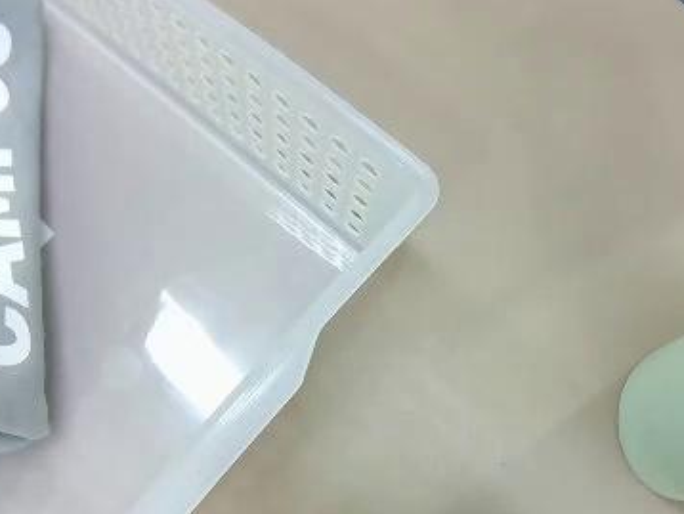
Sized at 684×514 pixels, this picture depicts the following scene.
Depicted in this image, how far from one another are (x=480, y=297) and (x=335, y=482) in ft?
0.29

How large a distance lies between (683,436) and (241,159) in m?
0.19

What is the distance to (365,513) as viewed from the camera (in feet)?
0.78

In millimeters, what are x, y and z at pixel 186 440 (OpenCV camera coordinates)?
(-59, 67, 248)

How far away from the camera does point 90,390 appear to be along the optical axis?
0.26 m

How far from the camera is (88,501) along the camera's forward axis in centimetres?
24.5

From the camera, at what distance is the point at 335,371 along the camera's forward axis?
25.4 cm

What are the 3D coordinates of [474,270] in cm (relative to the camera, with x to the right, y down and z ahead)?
(5.0, 0.4, 26.0)

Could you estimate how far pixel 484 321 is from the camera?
0.25 meters

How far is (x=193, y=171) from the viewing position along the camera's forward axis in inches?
11.02

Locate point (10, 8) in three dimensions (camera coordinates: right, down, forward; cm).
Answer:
(-14.8, -11.5, 27.6)

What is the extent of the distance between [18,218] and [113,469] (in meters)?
0.10

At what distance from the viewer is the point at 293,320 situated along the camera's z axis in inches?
10.18

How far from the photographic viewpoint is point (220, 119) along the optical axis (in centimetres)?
26.9

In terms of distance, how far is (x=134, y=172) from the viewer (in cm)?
28.3

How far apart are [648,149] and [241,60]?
0.17 meters

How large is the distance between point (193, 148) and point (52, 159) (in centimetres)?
6.6

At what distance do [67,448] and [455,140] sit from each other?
0.20m
